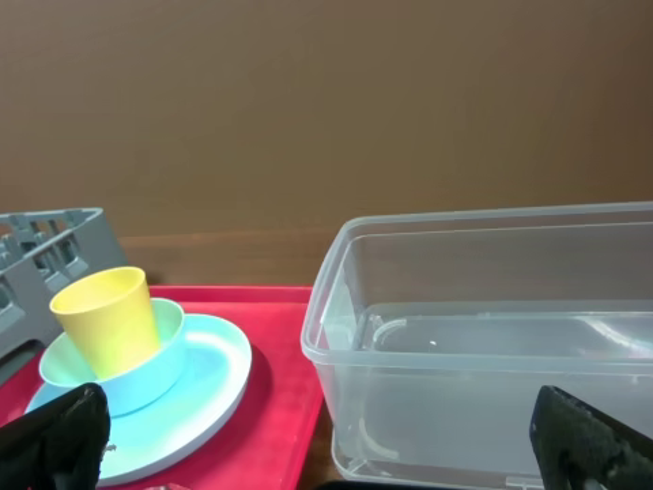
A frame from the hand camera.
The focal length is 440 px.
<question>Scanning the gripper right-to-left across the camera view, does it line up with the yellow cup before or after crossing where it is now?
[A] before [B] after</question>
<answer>B</answer>
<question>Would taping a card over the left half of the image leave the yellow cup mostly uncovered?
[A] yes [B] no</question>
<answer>B</answer>
